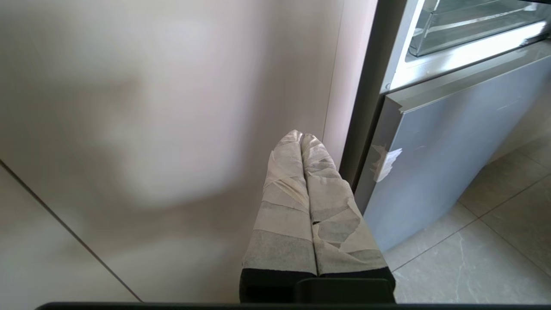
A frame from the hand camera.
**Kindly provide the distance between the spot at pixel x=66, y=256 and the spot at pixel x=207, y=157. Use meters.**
0.278

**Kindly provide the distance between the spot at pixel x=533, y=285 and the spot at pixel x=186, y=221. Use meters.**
1.292

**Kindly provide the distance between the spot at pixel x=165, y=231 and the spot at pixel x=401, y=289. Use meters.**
0.914

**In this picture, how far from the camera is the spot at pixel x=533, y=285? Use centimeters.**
104.9

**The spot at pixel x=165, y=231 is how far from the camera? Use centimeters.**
52.5

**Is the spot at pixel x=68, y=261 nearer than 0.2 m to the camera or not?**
No.

